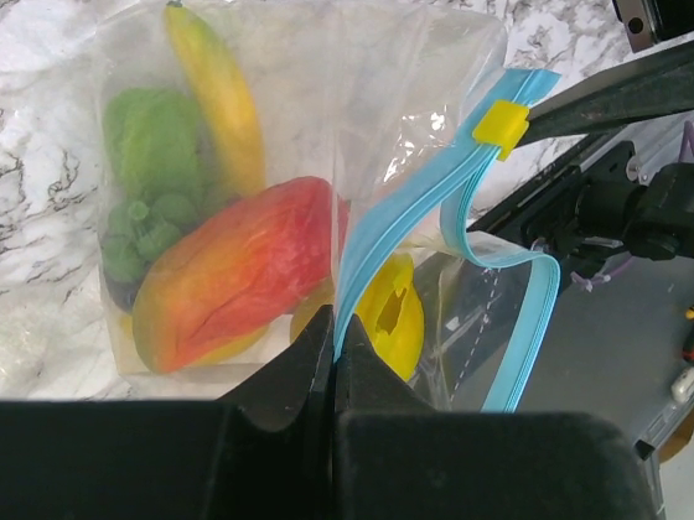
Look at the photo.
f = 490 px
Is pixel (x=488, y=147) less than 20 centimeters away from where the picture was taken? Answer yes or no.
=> Yes
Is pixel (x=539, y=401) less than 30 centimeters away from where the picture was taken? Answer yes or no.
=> No
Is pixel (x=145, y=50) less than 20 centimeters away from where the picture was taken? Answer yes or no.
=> No
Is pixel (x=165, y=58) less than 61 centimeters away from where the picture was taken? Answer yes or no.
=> Yes
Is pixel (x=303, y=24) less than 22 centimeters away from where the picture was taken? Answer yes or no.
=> No
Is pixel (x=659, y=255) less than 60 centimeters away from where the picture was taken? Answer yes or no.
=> Yes
